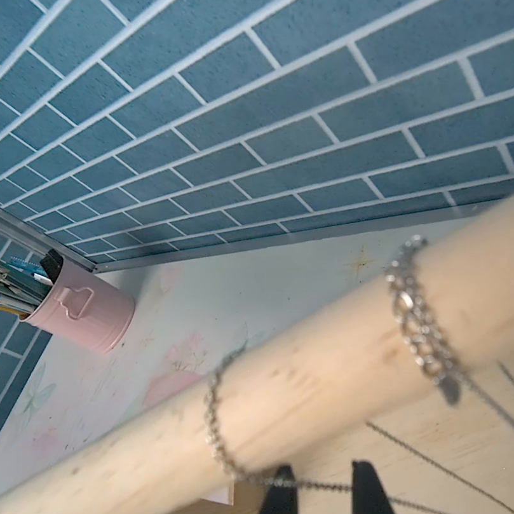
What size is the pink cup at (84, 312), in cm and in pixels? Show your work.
Real size ≈ 11.3 cm
Edge pixels: (49, 292), (123, 334)
Size in the image = √((123 − 49)² + (334 − 292)²) = 85 px
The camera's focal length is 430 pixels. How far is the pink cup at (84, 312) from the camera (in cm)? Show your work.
Depth = focal length × real size / size in the image = 430 × 11.3 / 85 = 57.2 cm
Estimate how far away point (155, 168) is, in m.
0.508
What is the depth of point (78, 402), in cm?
60.2
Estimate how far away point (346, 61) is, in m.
0.311
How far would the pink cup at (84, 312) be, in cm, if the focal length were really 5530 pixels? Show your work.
Depth = focal length × real size / size in the image = 5530 × 11.3 / 85 = 735.2 cm
